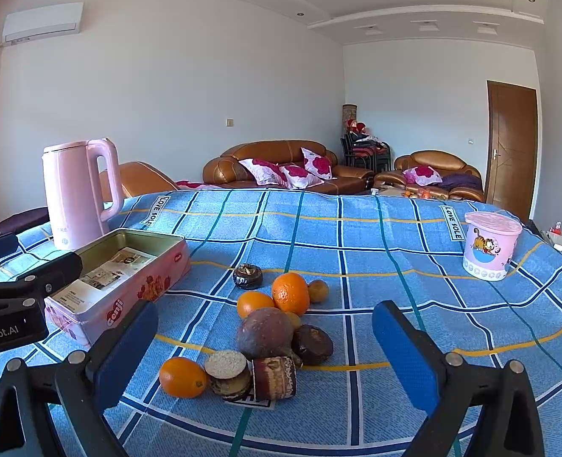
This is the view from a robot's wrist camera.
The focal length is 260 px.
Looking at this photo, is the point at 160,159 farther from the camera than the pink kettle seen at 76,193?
Yes.
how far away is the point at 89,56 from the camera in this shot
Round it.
Around 148cm.
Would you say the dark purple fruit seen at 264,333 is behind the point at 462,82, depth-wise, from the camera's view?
No.
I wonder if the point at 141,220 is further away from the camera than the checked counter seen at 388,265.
Yes.
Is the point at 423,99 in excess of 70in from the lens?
Yes.
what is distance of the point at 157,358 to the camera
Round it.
Around 20cm.
